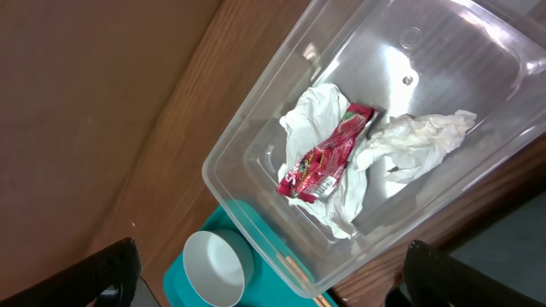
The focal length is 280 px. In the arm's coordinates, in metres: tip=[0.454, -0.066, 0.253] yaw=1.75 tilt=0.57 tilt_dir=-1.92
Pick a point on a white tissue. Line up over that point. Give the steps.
White tissue: at (418, 140)
Going straight down, the gripper lands at: (375, 157)
Gap right in the picture ≈ 0.038 m
Gap up in the picture ≈ 0.020 m
Picture right, in the arm's axes = (cos(yaw), sin(yaw)) = (cos(1.75), sin(1.75)) = (-0.178, 0.984)
Picture up, in the arm's axes = (-sin(yaw), cos(yaw)) = (-0.984, -0.178)
Move = gap right × picture right + gap up × picture up = 0.038 × (-0.178, 0.984) + 0.020 × (-0.984, -0.178) = (-0.026, 0.034) m
New position = tip + move = (0.454, -0.066) + (-0.026, 0.034) = (0.428, -0.032) m
Distance to move = √((-0.026)² + 0.034²) = 0.043 m
Lined up before moving (within 0.02 m)? 0.043 ≥ 0.02, so no
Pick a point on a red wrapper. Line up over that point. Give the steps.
Red wrapper: at (310, 182)
Going straight down, the gripper lands at: (375, 157)
Gap right in the picture ≈ -0.066 m
Gap up in the picture ≈ -0.032 m
Picture right, in the arm's axes = (cos(yaw), sin(yaw)) = (cos(1.75), sin(1.75)) = (-0.178, 0.984)
Picture up, in the arm's axes = (-sin(yaw), cos(yaw)) = (-0.984, -0.178)
Move = gap right × picture right + gap up × picture up = -0.066 × (-0.178, 0.984) + (-0.032) × (-0.984, -0.178) = (0.043, -0.059) m
New position = tip + move = (0.454, -0.066) + (0.043, -0.059) = (0.497, -0.125) m
Distance to move = √(0.043² + (-0.059)²) = 0.073 m
Lined up before moving (within 0.02 m)? 0.073 ≥ 0.02, so no
